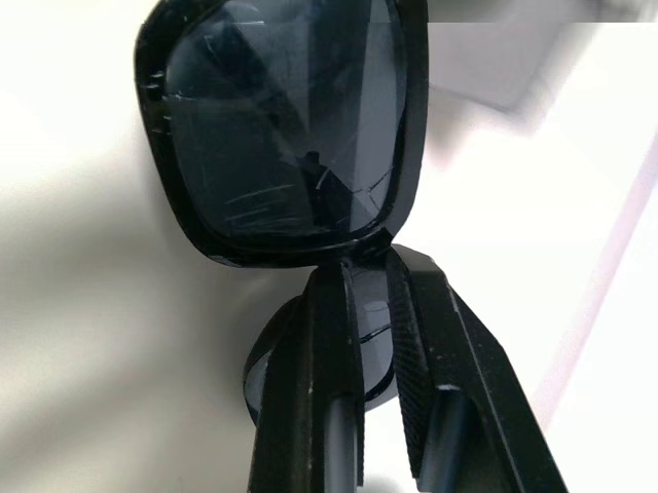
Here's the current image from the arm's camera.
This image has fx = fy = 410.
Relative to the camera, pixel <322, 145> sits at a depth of 0.081 m.
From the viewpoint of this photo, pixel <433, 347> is 0.063 m away.
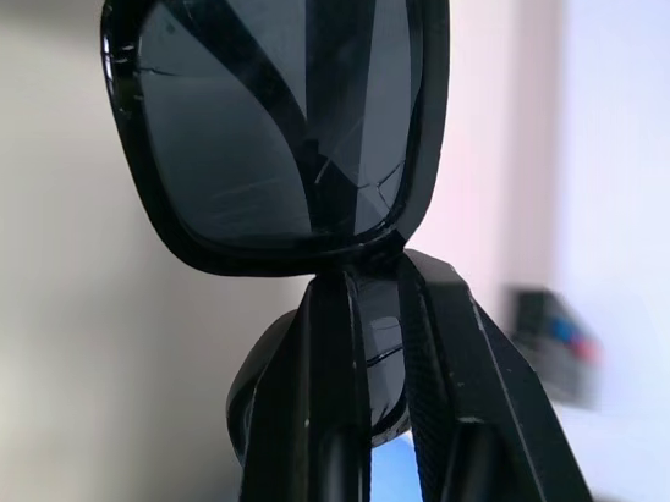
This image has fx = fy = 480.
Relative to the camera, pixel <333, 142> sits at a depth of 0.089 m.
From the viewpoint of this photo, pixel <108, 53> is 0.070 m away.
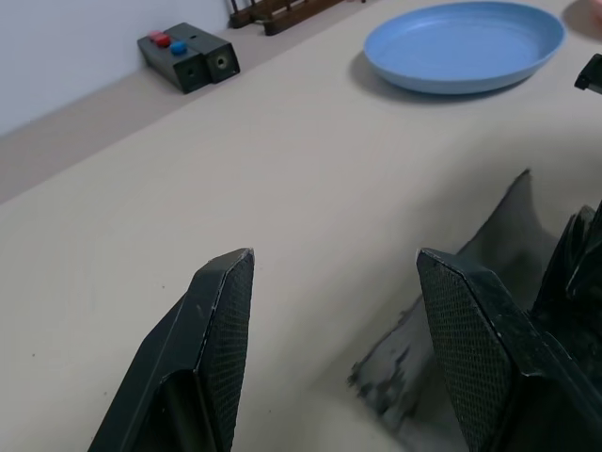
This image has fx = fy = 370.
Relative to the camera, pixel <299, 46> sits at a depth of 0.486 m.
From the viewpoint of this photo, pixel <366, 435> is 0.144 m away.
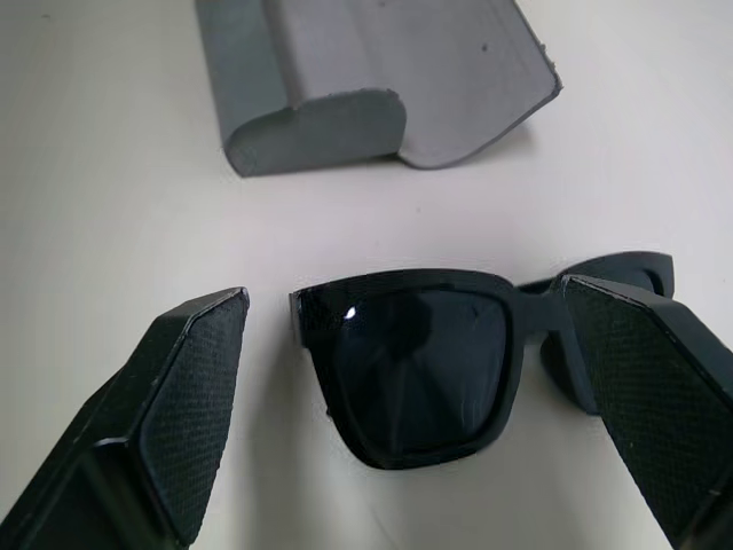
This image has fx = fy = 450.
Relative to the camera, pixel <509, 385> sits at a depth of 0.122 m.
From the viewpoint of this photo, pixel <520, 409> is 0.130 m away.
